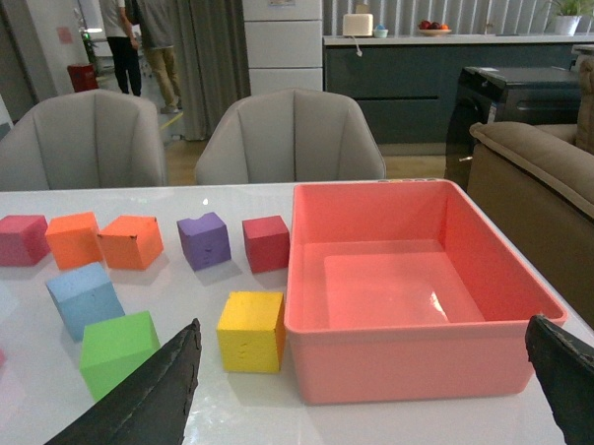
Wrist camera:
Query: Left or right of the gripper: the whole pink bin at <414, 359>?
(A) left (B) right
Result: (B)
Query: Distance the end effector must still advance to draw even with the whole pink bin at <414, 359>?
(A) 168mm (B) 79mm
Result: (A)
